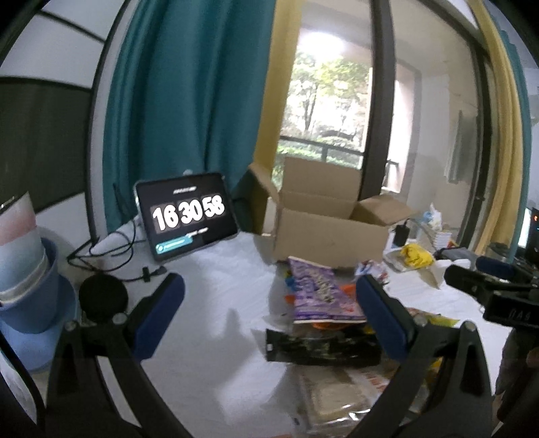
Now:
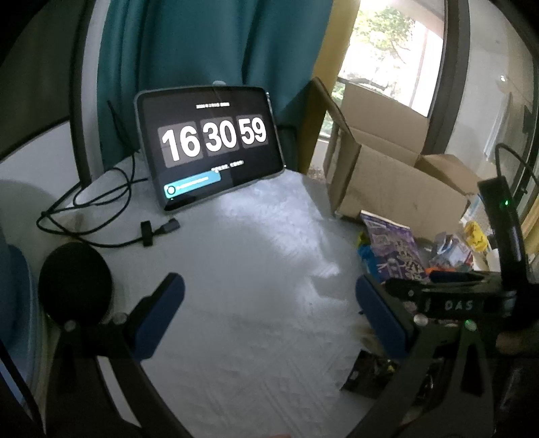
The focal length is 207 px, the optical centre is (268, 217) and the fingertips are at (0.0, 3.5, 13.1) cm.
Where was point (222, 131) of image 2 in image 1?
[191, 208]
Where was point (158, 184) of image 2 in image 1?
[152, 244]
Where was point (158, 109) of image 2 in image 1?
[149, 193]
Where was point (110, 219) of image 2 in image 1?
[122, 264]
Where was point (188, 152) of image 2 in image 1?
[169, 224]
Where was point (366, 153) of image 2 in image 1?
[286, 214]
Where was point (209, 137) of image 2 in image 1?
[183, 214]
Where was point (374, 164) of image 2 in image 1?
[293, 221]
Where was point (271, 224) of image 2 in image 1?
[226, 269]
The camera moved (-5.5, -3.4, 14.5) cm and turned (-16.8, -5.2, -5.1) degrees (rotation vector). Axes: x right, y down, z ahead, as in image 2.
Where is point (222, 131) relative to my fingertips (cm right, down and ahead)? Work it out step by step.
In image 1: (191, 208)
Lens distortion: too large to triangulate
Estimated depth ≈ 29.6 cm
Right of the camera ≈ -7.1 cm
Down from the camera ≈ -13.4 cm
From the fingertips = (right, down, depth) - fingertips = (-7.1, -13.4, 29.6) - (0.0, 3.5, 13.1) = (-7.1, -16.9, 16.5) cm
Is that point where the fingertips would close? no
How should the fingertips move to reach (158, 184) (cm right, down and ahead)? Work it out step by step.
In image 1: (152, 244)
Lens distortion: too large to triangulate
Estimated depth ≈ 24.0 cm
Right of the camera ≈ -14.3 cm
Down from the camera ≈ -4.4 cm
From the fingertips = (right, down, depth) - fingertips = (-14.3, -4.4, 24.0) - (0.0, 3.5, 13.1) = (-14.3, -7.9, 10.9) cm
Is that point where the fingertips would close? no
